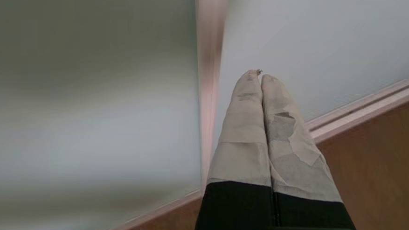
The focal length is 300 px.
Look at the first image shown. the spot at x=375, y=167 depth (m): 0.82
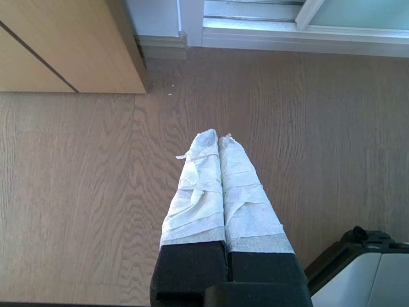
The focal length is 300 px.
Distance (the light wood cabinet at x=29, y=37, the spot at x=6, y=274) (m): 0.50
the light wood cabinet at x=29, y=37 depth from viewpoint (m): 0.42
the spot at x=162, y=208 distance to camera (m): 0.65
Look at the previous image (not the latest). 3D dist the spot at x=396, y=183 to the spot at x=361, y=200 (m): 0.12
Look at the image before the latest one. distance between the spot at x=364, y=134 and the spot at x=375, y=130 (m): 0.04
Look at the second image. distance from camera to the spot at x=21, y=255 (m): 0.61
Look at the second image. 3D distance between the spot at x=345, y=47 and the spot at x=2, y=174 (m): 0.82
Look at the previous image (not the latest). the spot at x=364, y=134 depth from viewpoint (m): 0.85
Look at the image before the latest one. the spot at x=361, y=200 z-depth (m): 0.78
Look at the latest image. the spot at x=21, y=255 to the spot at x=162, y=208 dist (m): 0.32
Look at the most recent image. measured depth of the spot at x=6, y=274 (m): 0.61
